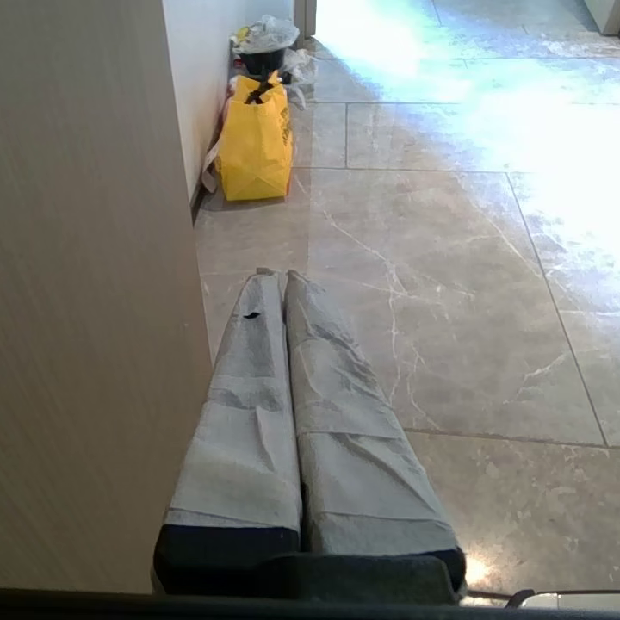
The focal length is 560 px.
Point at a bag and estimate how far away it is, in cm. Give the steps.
Pixel: (256, 136)
Edges: (247, 78), (258, 198)
Size in pixels = √((258 − 247)² + (198 − 78)²) = 121 px
Physical size ≈ 30.1 cm
Depth = focal length × physical size ÷ size in pixels = 560 × 30.1 ÷ 121 = 139.3 cm
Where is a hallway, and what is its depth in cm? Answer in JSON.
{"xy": [527, 209], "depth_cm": 133.3}
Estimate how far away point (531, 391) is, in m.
0.955
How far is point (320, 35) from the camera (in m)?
2.262
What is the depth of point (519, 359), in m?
1.006
